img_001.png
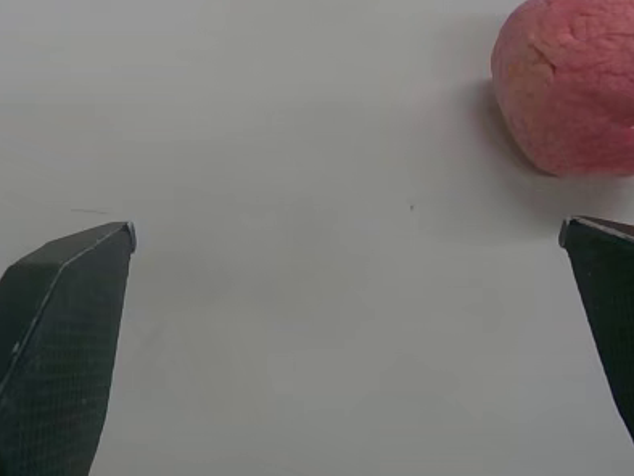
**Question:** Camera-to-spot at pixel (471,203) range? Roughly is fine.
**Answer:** 213 millimetres

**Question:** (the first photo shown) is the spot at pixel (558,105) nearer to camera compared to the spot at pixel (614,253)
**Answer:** nope

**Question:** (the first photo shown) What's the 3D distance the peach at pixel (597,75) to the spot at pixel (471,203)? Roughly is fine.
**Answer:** 55 millimetres

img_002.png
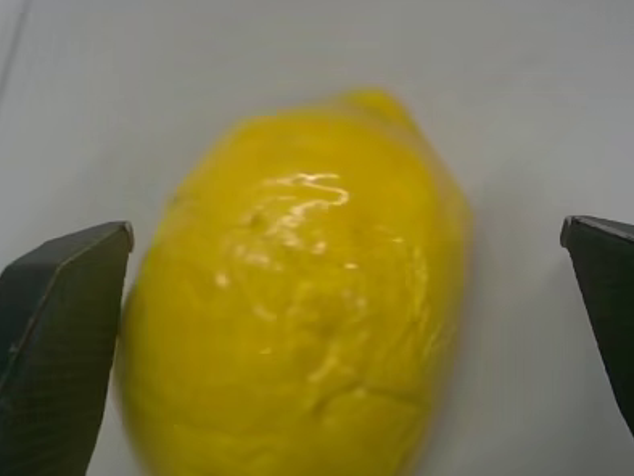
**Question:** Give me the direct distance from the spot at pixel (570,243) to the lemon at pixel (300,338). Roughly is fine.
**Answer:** 43 millimetres

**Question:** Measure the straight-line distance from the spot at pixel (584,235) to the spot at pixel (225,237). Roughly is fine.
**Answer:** 50 millimetres

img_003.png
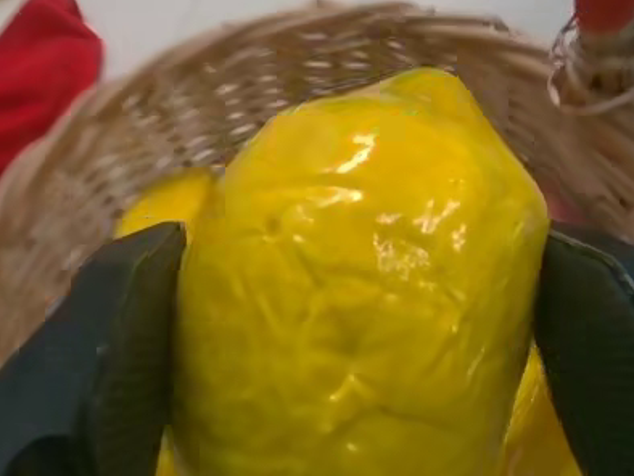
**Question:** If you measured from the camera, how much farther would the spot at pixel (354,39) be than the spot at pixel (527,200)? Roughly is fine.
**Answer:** 138 millimetres

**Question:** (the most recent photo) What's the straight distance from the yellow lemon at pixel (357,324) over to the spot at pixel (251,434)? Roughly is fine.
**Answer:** 19 millimetres

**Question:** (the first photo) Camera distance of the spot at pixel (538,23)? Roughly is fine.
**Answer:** 194 millimetres

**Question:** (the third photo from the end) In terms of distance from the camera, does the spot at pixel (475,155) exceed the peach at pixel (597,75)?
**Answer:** yep

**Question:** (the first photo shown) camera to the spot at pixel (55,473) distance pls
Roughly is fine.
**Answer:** 67 millimetres

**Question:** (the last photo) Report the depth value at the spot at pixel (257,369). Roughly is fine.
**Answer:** 78 millimetres

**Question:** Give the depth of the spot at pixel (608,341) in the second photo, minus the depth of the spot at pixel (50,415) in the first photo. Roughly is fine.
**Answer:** 23 millimetres

